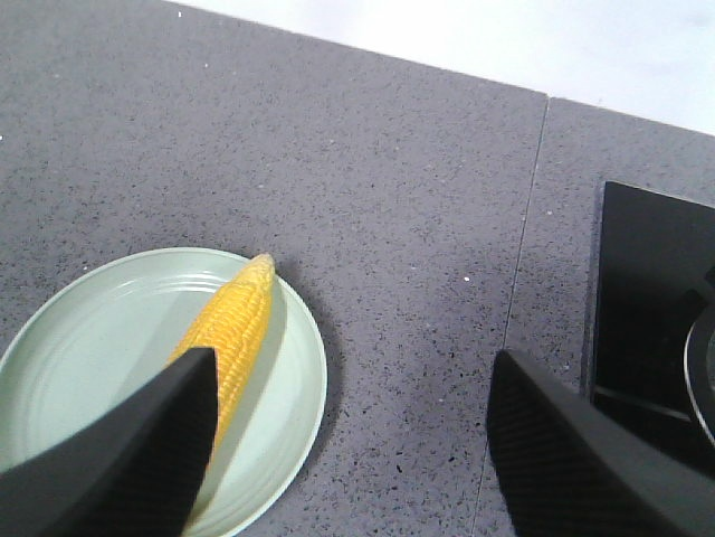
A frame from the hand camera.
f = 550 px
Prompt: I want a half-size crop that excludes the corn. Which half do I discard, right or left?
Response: left

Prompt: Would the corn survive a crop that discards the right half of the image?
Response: yes

